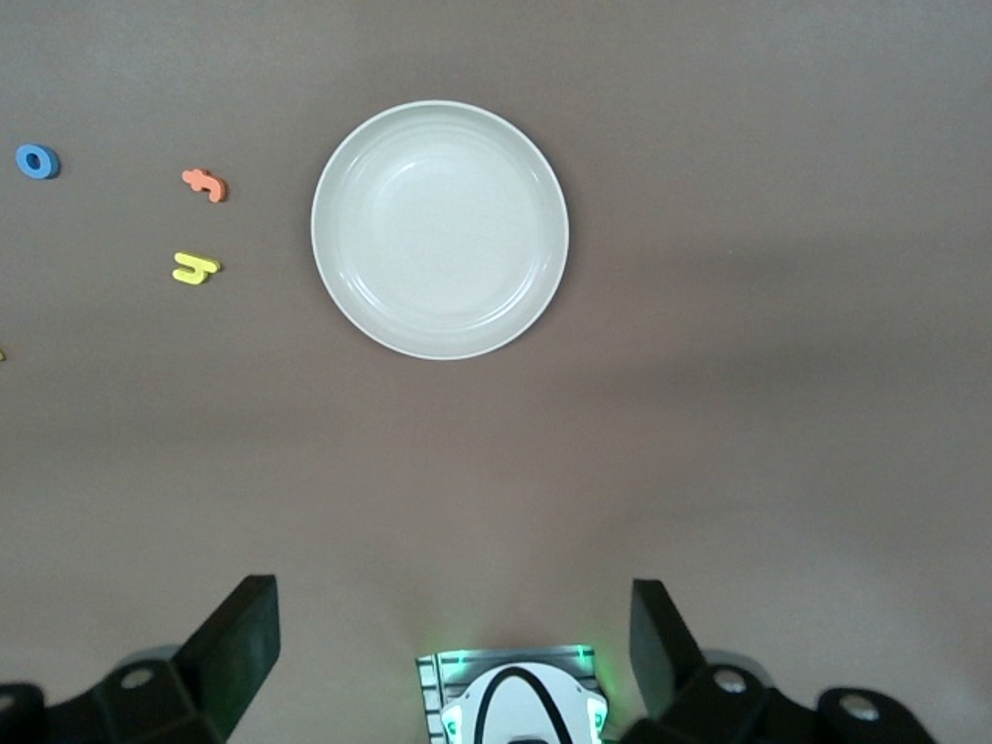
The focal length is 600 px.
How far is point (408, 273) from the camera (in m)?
0.49
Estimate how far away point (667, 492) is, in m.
0.58
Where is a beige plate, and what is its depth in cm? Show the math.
Position in the image: (442, 231)
Opposite edges: (310, 230), (569, 230)
Size in the image = 569 − 310 = 259 px
Real size ≈ 19.9 cm
Distance = focal length × real size / size in the image = 600 × 19.9 / 259 = 46.1 cm
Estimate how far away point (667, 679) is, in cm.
11.7
